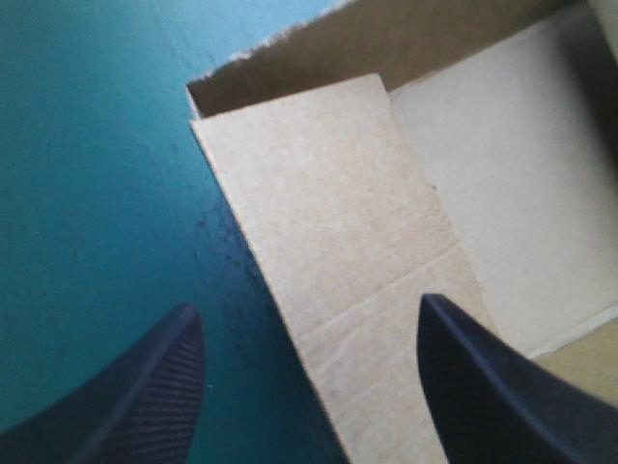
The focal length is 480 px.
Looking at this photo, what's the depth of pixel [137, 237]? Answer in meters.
The camera is 0.290 m from pixel [137, 237].
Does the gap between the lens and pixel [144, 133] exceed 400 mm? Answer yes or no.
no
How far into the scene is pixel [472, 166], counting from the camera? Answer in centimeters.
That's 28.5 cm.
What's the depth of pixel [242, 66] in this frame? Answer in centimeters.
That's 18.4 cm.
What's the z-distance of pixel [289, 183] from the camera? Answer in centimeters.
Approximately 18.1 cm.
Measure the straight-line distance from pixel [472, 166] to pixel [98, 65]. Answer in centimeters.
The distance is about 23.9 cm.
